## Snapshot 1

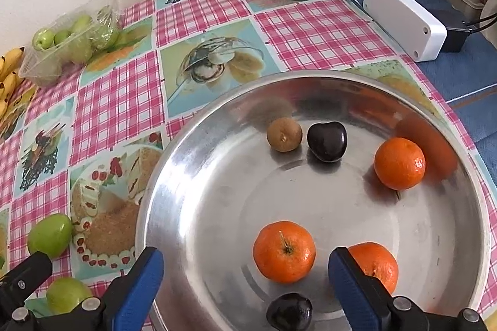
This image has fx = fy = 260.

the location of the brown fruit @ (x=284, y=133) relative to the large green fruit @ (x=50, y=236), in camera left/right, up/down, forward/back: 19.6 centimetres to the right, 8.1 centimetres up and 0.2 centimetres forward
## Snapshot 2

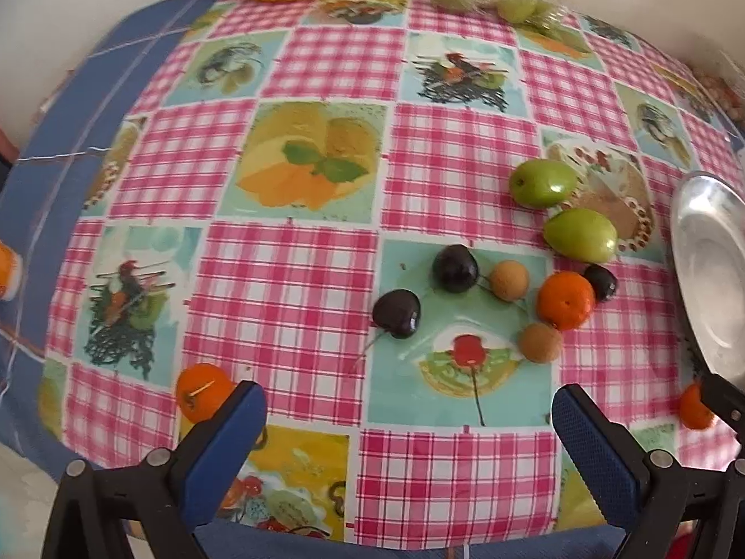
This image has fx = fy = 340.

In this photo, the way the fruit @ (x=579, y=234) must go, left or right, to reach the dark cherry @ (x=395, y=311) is left.
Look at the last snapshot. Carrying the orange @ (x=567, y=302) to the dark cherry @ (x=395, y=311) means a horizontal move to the left in the frame.
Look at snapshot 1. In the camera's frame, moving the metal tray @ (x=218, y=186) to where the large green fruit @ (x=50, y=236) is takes 14.8 centimetres to the left, 4.4 centimetres down and 1.6 centimetres back.
